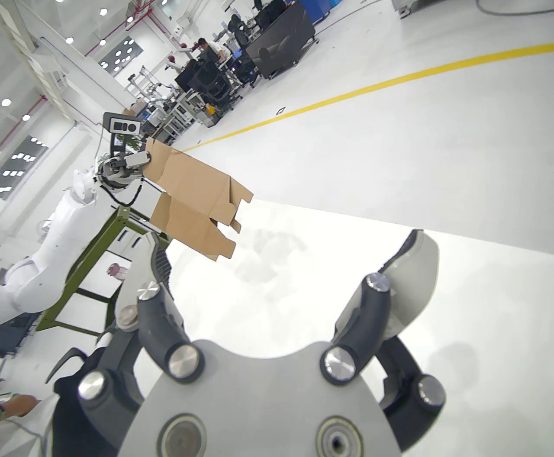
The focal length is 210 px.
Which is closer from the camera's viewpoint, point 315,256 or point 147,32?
point 315,256

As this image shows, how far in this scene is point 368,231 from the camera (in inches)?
13.26

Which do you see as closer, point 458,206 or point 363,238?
point 363,238

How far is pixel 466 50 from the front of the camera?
4.112 ft

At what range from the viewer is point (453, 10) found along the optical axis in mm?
1608

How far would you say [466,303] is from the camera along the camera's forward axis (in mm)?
213

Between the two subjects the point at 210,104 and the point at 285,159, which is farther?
the point at 210,104

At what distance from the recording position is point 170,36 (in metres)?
6.035

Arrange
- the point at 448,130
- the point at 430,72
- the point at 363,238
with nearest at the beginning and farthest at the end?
the point at 363,238 < the point at 448,130 < the point at 430,72

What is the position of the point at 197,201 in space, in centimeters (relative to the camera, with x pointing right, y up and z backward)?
(-13.2, 2.5, -35.4)

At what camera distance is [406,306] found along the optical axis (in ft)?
0.240

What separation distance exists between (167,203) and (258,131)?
2518 millimetres

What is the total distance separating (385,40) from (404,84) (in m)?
1.074

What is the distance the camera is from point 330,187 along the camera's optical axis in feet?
4.420

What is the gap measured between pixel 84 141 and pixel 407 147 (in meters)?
7.194

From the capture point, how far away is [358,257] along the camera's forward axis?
0.324 metres

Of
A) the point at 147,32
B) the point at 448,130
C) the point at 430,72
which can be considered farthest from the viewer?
the point at 147,32

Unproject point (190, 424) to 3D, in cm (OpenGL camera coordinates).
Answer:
(-2.0, -4.9, -4.4)

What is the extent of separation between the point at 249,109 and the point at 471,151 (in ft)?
10.771

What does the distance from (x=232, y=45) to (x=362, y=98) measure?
3404 millimetres

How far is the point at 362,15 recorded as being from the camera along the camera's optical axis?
2960mm

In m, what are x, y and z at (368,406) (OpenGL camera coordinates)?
(0.024, -0.048, -0.048)

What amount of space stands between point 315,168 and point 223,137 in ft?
7.909
